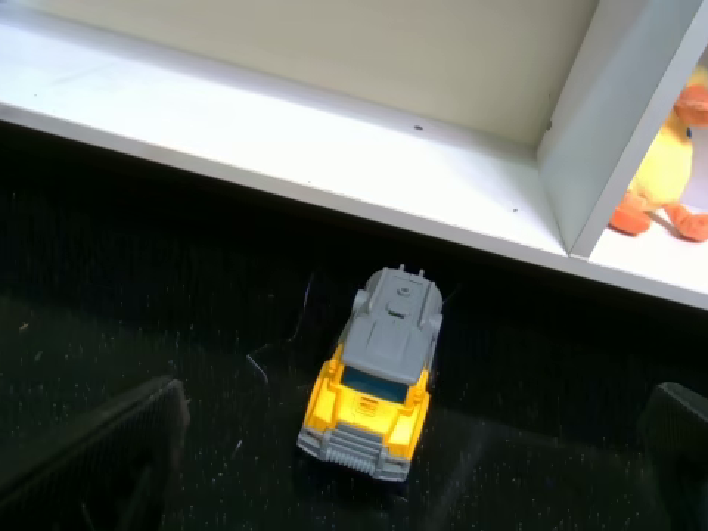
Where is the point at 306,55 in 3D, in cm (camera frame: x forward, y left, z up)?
(44.7, 4.3, 19.5)

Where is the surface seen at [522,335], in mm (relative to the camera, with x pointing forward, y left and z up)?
(369, -134, -55)

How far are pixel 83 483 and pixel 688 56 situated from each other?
291 millimetres

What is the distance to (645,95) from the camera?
9.77 inches

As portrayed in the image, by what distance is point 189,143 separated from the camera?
0.31 metres

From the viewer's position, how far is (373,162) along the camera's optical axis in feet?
1.13

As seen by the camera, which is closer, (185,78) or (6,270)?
(6,270)

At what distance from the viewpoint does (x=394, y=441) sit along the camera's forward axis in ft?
0.70

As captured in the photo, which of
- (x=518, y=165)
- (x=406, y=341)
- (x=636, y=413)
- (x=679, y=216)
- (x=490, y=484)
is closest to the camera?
(x=406, y=341)

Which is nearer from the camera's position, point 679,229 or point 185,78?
point 679,229

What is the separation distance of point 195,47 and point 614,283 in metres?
0.42

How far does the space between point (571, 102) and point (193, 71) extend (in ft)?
1.05

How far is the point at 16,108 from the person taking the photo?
0.30 meters

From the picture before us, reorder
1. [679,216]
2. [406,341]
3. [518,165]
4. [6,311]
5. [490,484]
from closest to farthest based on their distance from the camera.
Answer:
[406,341] → [490,484] → [6,311] → [679,216] → [518,165]

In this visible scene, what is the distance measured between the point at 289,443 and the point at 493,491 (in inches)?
4.47

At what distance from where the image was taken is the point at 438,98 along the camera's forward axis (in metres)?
0.44

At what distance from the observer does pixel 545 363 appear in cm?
34.7

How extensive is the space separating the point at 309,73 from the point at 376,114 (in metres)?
0.08

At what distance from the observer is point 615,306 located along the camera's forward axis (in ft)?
1.40

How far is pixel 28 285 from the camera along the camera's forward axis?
0.32 meters

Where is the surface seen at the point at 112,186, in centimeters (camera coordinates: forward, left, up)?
(42.7, 20.8, 6.8)

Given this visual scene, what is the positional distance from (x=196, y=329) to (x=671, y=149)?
1.156 ft

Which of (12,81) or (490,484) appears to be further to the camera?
(12,81)
